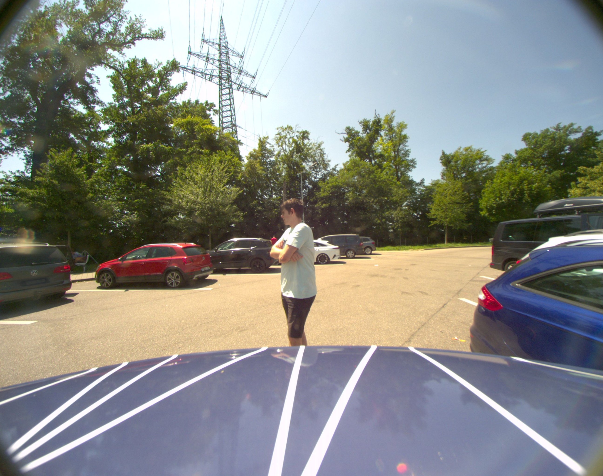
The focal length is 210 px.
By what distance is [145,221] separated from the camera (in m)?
19.5

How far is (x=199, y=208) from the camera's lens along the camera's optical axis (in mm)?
16009

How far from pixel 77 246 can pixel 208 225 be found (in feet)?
39.2

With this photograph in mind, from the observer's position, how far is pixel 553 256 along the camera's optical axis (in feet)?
11.4

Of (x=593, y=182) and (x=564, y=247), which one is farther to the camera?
(x=593, y=182)

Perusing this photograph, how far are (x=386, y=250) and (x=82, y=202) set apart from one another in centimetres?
2249

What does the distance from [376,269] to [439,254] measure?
10.1 metres

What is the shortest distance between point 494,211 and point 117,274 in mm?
34450

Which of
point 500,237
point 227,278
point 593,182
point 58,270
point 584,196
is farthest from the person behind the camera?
point 584,196

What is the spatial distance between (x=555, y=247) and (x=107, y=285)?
453 inches

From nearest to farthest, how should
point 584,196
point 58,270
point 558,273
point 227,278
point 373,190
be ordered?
point 558,273 < point 58,270 < point 227,278 < point 584,196 < point 373,190

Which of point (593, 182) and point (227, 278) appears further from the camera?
point (593, 182)

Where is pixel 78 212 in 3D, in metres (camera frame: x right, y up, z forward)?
(-12.39, 1.57, 11.73)

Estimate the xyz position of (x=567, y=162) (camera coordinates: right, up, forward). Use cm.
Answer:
(5559, 1640, 4441)

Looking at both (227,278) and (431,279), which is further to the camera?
(227,278)

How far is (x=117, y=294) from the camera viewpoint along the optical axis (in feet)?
22.8

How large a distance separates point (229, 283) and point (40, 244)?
18.8m

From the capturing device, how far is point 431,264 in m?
11.6

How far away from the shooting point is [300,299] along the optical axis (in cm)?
199

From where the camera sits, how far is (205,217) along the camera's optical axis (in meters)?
16.0

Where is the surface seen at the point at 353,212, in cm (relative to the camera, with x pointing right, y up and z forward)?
(669, 371, 2799)

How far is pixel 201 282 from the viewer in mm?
8181

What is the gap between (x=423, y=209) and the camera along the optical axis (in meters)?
34.1
